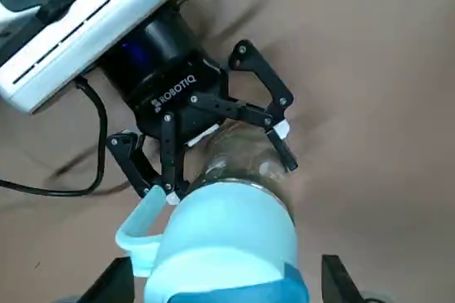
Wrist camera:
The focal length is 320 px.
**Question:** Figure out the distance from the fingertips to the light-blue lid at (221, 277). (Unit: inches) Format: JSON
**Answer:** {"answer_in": 1.5}

